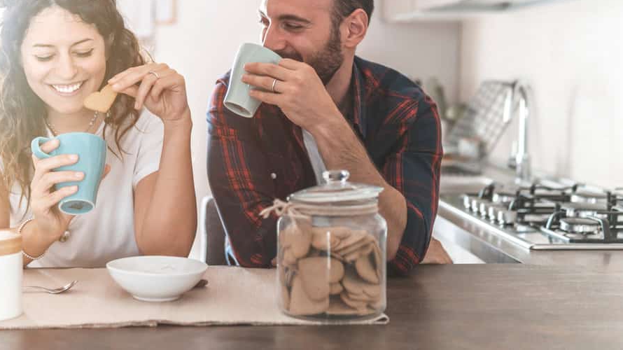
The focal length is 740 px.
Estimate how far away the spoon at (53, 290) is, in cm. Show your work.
Edges: (23, 290), (75, 285)
Real size across the view ≈ 7.8 cm
Apparent size = √((75 - 23)² + (290 - 285)²) = 52 px
Depth = focal length · real size / apparent size = 740 · 7.8 / 52 = 111.0 cm
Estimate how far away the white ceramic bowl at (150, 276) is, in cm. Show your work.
Edges: (106, 269), (207, 269)
Real size across the view ≈ 14.1 cm
Apparent size = 207 - 106 = 101 px
Depth = focal length · real size / apparent size = 740 · 14.1 / 101 = 103.3 cm
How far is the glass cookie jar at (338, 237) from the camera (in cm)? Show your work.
Edges: (333, 170), (334, 321)
Real size across the view ≈ 19.6 cm
Apparent size = √((334 - 333)² + (321 - 170)²) = 151 px
Depth = focal length · real size / apparent size = 740 · 19.6 / 151 = 96.1 cm
